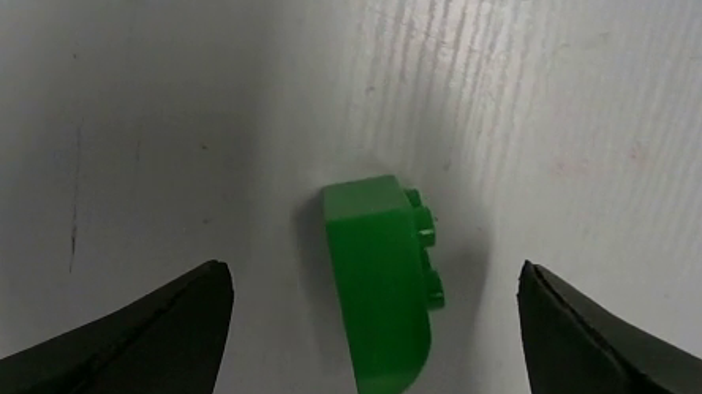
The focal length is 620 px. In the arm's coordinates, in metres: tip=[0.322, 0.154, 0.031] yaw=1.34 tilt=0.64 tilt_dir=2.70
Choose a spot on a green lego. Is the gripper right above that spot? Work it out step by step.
Green lego: pixel (378, 223)
Spot straight below the gripper: (372, 277)
Gap right in the picture ≈ 0.000 m
Gap up in the picture ≈ 0.016 m
Picture right, in the arm's axes = (cos(yaw), sin(yaw)) = (cos(1.34), sin(1.34)) = (0.229, 0.973)
Picture up, in the arm's axes = (-sin(yaw), cos(yaw)) = (-0.973, 0.229)
Move = gap right × picture right + gap up × picture up = 0.000 × (0.229, 0.973) + 0.016 × (-0.973, 0.229) = (-0.016, 0.004) m
Target = tip + move = (0.322, 0.154) + (-0.016, 0.004) = (0.306, 0.158) m
Length of the move = √((-0.016)² + 0.004²) = 0.016 m
Lined up (within 0.02 m)? 0.016 < 0.02, so yes
